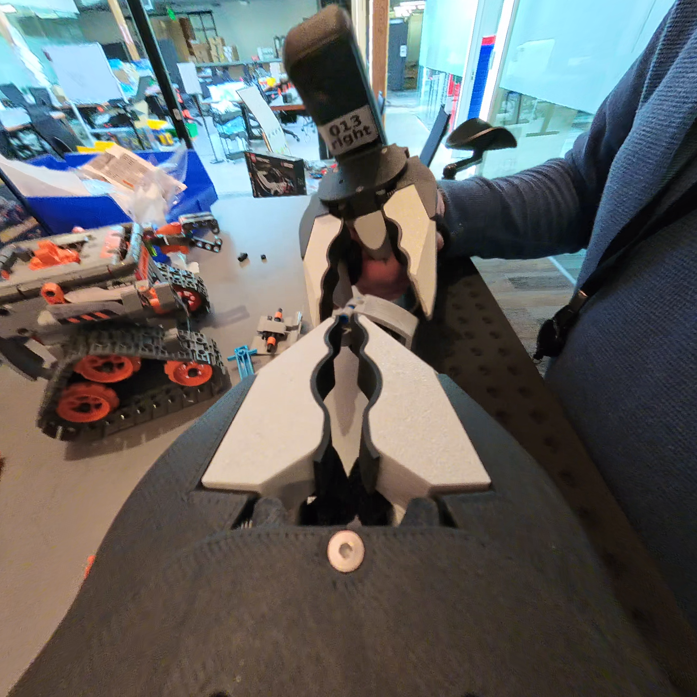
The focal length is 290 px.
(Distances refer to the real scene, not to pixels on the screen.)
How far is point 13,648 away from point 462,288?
40.9cm

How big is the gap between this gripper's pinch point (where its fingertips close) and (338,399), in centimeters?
11.6

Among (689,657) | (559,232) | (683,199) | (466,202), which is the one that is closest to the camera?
(689,657)

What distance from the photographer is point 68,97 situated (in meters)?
3.941

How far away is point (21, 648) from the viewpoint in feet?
0.497

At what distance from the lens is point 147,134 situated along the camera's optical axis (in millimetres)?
2555

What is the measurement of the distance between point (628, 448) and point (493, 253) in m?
0.238

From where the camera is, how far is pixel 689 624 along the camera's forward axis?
5.60 inches

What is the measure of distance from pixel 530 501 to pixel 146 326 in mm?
263

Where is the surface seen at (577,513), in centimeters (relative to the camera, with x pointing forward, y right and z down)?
(16.5, 12.9, 9.3)

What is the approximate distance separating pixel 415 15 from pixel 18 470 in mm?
7441

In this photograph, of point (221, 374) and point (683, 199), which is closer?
point (683, 199)

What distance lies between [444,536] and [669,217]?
23.3 cm

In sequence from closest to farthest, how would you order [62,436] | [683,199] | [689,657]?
[689,657], [683,199], [62,436]

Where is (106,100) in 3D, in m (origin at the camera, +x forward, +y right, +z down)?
(4.051, -3.352, -3.433)

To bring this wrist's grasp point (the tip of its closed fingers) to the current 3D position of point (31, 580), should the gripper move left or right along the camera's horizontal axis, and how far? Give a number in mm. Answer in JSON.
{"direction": "left", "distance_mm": 186}

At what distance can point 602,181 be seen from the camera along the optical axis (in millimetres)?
284

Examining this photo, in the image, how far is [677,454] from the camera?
0.146 m

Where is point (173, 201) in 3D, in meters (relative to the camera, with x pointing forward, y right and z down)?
(0.416, -0.249, -0.209)

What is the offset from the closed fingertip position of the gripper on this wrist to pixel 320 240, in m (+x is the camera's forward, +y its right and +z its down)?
(0.061, -0.021, -0.063)

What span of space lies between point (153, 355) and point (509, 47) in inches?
177.47

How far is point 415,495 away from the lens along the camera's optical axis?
0.211 ft

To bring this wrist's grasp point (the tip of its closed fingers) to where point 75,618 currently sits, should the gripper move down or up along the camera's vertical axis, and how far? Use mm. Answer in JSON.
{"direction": "down", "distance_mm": 57}

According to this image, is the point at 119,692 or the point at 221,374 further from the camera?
the point at 221,374

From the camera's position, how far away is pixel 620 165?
0.205m

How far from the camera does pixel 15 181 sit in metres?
0.346

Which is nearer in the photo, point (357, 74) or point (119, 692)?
point (119, 692)
